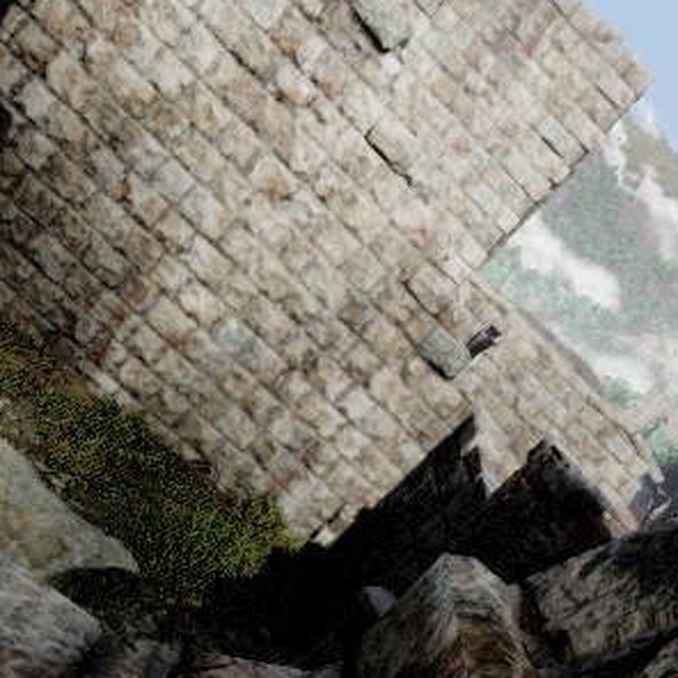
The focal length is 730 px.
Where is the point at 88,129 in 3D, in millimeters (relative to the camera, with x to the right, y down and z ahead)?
(-3218, -2598, 10193)

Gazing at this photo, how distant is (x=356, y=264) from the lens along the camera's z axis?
407 inches

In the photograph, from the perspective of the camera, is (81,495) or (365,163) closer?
(81,495)

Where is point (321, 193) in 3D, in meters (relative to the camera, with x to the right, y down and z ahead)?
(-0.21, -1.84, 10.23)

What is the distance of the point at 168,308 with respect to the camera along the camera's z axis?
1045 cm

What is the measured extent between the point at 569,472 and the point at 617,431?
10.7 m

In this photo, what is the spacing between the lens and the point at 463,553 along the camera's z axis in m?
6.16

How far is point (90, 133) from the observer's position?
33.5ft

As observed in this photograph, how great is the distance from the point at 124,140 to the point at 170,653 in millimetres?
9177

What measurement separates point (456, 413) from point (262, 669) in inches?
349

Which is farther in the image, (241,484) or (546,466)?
(241,484)

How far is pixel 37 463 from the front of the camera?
7.89 m

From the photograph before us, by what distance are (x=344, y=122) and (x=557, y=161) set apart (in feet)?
19.7

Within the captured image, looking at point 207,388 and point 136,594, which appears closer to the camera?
point 136,594

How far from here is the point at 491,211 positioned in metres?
14.7

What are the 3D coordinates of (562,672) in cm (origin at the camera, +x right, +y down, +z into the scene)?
(50, 75, 153)

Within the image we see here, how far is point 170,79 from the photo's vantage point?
1010 centimetres

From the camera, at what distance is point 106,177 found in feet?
33.7

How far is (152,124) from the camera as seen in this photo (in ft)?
33.4

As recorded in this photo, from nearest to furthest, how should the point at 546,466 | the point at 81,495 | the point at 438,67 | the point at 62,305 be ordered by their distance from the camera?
1. the point at 546,466
2. the point at 81,495
3. the point at 62,305
4. the point at 438,67

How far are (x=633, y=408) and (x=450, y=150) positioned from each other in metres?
59.6

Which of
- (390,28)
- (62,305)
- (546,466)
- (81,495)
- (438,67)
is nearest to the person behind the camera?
(546,466)

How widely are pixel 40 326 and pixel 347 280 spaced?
4.34 m
